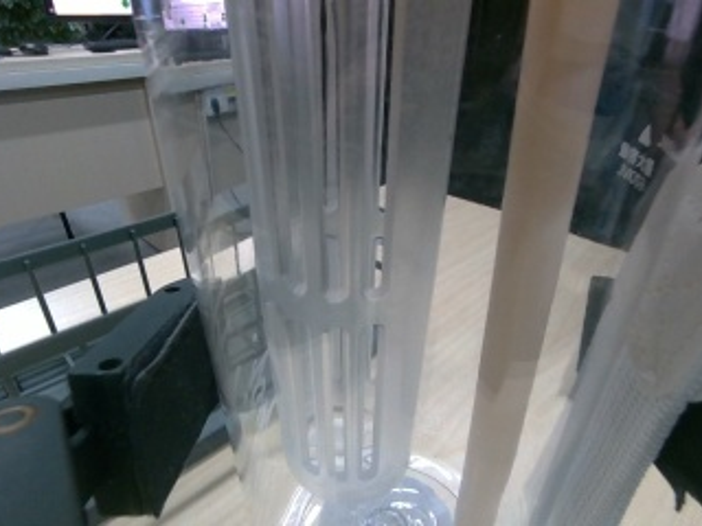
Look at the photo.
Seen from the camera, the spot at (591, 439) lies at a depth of 68 millimeters.
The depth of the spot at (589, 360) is 66 millimeters.
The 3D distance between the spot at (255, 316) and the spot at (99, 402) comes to 24 millimeters.
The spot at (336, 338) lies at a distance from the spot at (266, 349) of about 13 millimeters.
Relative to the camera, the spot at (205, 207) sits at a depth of 71 millimeters.
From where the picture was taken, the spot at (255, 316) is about 76 millimeters away.
